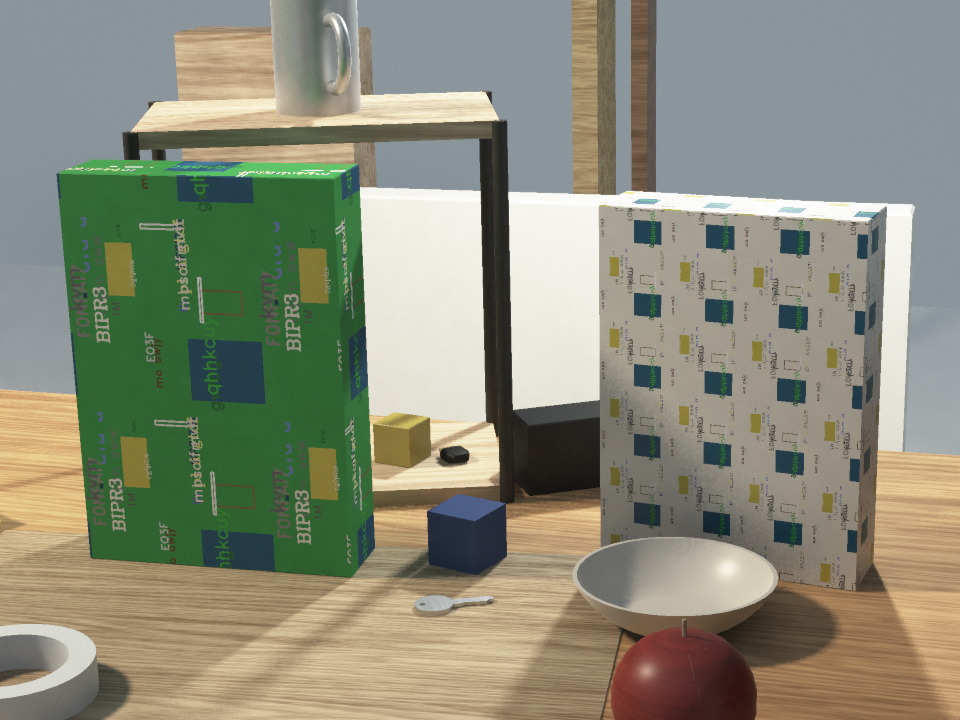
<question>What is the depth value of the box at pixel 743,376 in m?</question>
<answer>Estimated at 1.25m.</answer>
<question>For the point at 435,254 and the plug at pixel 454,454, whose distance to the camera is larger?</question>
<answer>The point at 435,254, by depth.</answer>
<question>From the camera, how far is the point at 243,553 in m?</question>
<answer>Roughly 1.31m.</answer>
